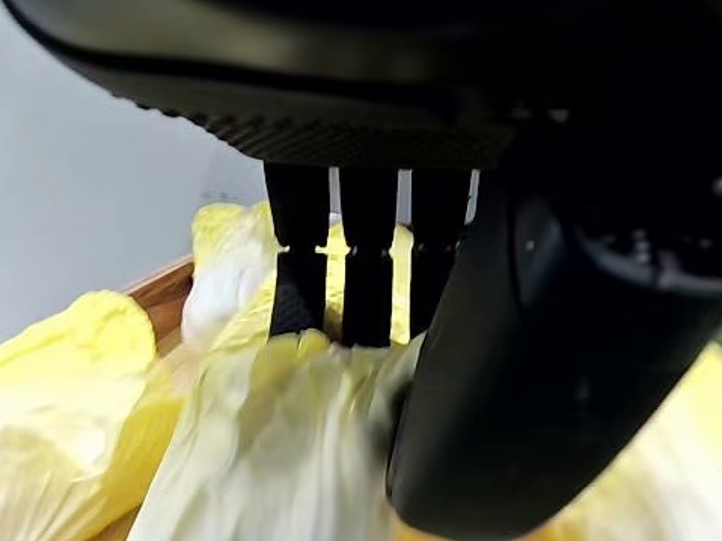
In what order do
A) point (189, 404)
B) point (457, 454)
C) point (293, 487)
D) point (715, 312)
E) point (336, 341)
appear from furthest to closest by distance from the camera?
1. point (336, 341)
2. point (189, 404)
3. point (293, 487)
4. point (457, 454)
5. point (715, 312)

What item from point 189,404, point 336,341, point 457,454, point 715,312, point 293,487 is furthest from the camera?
point 336,341

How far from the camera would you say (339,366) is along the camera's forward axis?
0.365 ft

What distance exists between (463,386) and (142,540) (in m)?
0.080

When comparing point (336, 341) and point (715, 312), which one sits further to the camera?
point (336, 341)

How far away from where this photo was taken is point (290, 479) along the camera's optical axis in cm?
9.5

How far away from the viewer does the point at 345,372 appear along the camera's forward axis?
4.28 inches

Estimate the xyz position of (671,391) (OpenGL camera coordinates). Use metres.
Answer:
(0.036, -0.014, -0.049)

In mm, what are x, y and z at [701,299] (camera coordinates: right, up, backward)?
(32, -3, -40)

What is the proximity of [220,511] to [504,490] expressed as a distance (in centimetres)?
6.1

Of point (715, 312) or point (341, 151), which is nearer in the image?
point (715, 312)

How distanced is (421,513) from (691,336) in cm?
5.6

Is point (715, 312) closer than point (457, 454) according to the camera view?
Yes

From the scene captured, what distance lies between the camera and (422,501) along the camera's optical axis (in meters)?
0.076

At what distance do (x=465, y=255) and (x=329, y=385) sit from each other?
0.199 feet

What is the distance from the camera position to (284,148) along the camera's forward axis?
8.2 centimetres

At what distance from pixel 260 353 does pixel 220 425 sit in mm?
20

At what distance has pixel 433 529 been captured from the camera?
0.081 meters

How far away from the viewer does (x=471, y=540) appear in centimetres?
8.1

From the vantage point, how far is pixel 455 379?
0.196ft

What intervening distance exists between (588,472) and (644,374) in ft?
0.071

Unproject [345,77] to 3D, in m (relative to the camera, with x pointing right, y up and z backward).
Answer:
(-0.001, 0.021, -0.052)

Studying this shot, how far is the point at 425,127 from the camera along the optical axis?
6.3cm
